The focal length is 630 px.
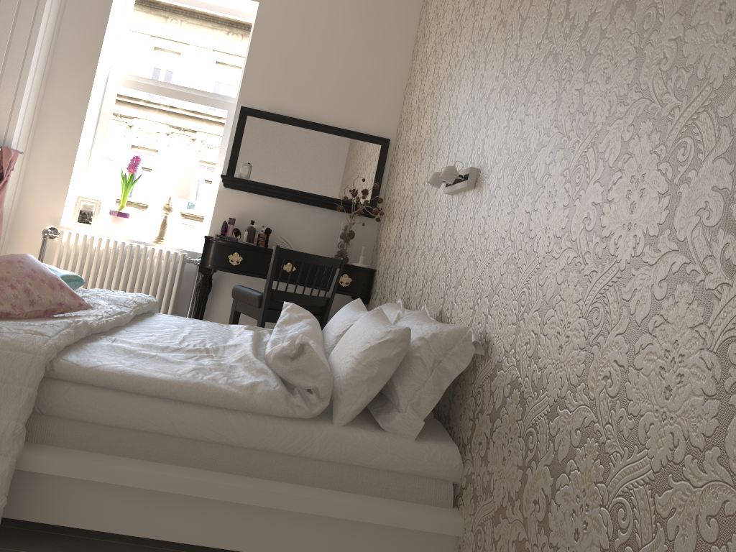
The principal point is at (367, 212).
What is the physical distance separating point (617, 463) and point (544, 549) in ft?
0.98

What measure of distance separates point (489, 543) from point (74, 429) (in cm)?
104

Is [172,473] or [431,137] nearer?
[172,473]

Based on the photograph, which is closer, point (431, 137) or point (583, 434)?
point (583, 434)

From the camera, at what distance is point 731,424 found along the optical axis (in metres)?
0.79

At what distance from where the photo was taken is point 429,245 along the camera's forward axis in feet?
8.86

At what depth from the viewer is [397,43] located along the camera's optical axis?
14.8 feet

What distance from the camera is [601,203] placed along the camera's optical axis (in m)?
1.26

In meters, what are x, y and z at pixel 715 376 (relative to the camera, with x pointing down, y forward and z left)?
(0.22, 0.84, -0.46)

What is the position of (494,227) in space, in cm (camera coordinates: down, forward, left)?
(5, 188, -38)

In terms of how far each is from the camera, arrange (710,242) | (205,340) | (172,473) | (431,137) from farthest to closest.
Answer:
(431,137)
(205,340)
(172,473)
(710,242)

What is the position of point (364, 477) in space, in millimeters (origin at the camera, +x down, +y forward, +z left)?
(700, 1671, 9)

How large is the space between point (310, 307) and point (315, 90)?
64.9 inches

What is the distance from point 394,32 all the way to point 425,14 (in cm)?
33

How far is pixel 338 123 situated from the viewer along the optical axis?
4448mm

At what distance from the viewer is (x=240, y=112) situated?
434 centimetres

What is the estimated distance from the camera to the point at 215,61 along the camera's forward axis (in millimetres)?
4643

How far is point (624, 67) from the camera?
4.18 feet

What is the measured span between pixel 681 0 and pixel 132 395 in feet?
4.99

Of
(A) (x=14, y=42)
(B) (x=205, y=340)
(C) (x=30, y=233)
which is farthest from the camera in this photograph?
(C) (x=30, y=233)

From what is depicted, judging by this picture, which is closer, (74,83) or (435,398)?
(435,398)

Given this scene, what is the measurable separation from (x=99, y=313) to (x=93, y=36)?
9.33 feet

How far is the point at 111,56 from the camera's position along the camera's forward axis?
4487 millimetres
